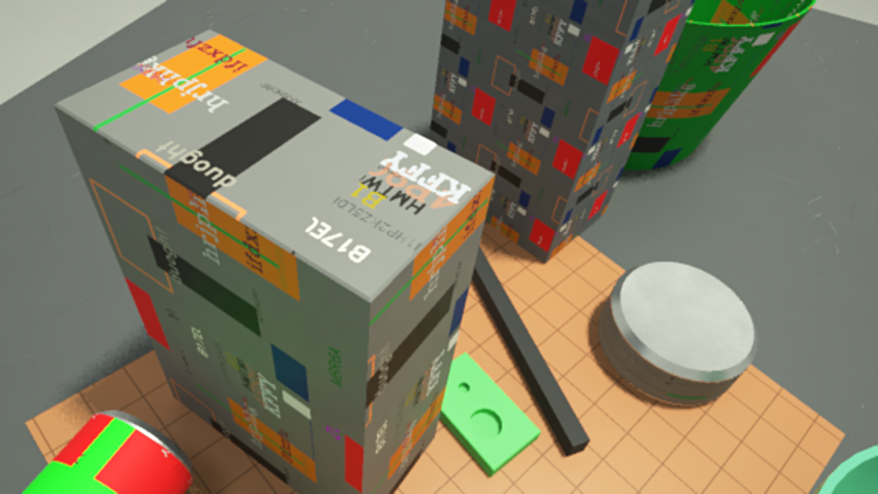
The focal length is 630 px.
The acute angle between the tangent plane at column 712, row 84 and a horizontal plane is 80°.
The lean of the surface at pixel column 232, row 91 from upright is 90°.
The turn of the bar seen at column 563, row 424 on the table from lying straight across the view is 68°.
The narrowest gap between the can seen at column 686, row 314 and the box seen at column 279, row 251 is 11.5 centimetres.
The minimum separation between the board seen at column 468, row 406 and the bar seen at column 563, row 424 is 1.0 centimetres.
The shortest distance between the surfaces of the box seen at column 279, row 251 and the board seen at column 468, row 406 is 1.0 centimetres.
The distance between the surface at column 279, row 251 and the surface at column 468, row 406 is 19.6 centimetres.
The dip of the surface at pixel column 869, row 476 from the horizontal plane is 80°.
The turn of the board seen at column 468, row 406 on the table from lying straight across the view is 50°.
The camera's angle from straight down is 43°.
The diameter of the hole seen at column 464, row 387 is 0.7 centimetres.
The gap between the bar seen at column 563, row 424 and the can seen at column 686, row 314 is 4.1 centimetres.
